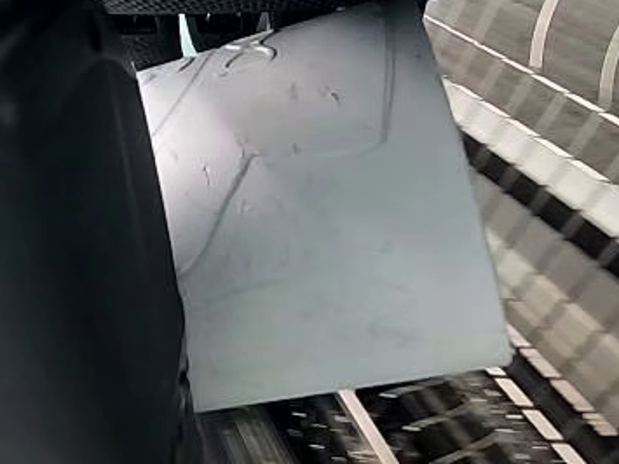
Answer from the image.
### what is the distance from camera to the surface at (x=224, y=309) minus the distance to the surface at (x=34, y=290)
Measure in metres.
0.04 metres

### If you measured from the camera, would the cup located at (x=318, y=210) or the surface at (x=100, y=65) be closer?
the surface at (x=100, y=65)

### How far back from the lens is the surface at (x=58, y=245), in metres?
0.05 metres

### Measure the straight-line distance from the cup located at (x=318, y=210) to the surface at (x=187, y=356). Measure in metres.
0.03 metres

